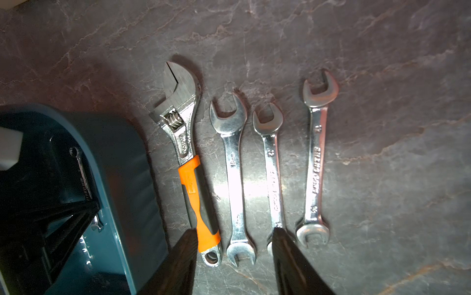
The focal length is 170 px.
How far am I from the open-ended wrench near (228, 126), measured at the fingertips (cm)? 8.9
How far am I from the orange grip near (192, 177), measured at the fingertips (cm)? 8.1
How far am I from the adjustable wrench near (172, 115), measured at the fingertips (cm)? 11.2
